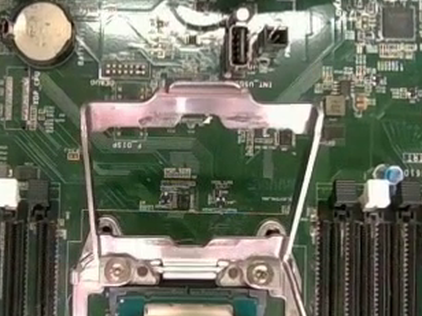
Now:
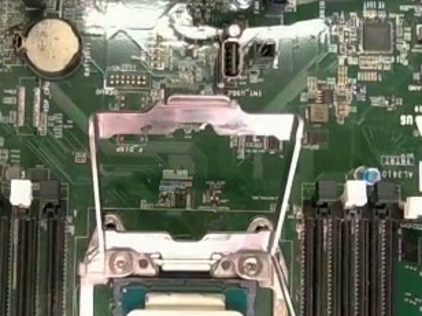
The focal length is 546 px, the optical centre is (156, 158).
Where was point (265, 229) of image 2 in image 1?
[276, 233]
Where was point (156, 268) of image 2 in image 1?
[157, 276]
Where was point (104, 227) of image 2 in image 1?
[99, 231]
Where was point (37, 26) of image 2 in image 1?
[26, 10]
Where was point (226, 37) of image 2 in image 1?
[234, 22]
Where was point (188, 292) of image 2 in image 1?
[192, 302]
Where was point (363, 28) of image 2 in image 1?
[383, 13]
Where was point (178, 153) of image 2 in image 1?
[181, 150]
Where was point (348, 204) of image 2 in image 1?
[369, 206]
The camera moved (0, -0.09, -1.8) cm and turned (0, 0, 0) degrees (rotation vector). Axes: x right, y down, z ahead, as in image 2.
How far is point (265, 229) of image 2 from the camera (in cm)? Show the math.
Same point in image 1: (276, 233)
Lens distortion: small
Corrected for the turn = (276, 233) rotated by (0, 0, 0) degrees = (276, 233)
Disparity in x = 276 - 265 = 11 px
Pixels from centre = 276 - 156 = 120 px
Depth = (focal length * move right - pixels from centre * move ahead) / disparity = (546 * 0 - 120 * (-1.8)) / 11 = (0 - (-216)) / 11 = 216 / 11 = 19.6 cm
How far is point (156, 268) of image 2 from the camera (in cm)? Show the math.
Same point in image 1: (157, 276)
Lens distortion: small
Corrected for the turn = (157, 276) rotated by (0, 0, 0) degrees = (157, 276)
Disparity in y = 276 - 268 = 8 px, too small to triangulate
Estimated depth ~ 19.5 cm
